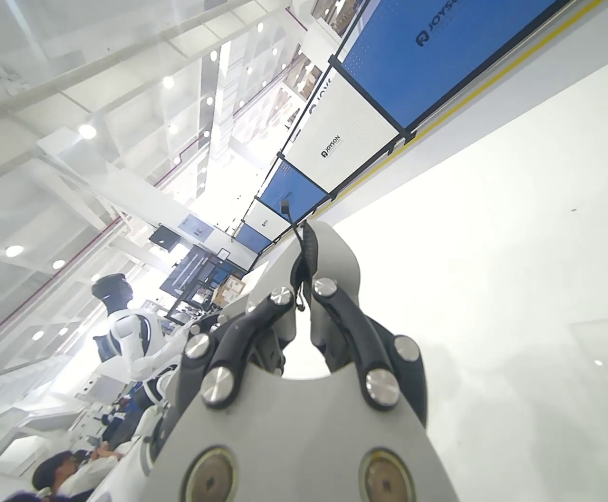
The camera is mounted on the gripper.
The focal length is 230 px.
The estimated depth of the spot at [370, 380] from the camera is 6 cm.
The actual distance between the spot at [370, 380] and the spot at [338, 170] is close to 292 cm.
The range from the camera to the spot at [153, 148] is 589 cm.
Seen from the camera, the spot at [338, 170] lies at a depth of 280 cm.
The camera sees the spot at [311, 121] at a depth of 244 cm.
Along the camera's viewing axis, the spot at [124, 42] is 465 cm out.
The spot at [71, 341] has a depth from the camera of 574 cm.
